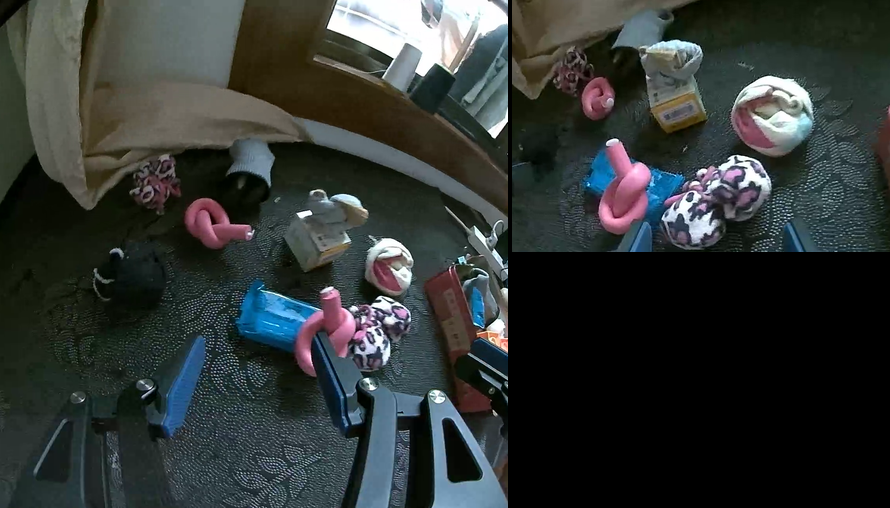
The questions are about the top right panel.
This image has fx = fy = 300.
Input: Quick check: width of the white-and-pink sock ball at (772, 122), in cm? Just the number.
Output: 6.6
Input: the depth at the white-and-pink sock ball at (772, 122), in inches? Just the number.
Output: 9.0
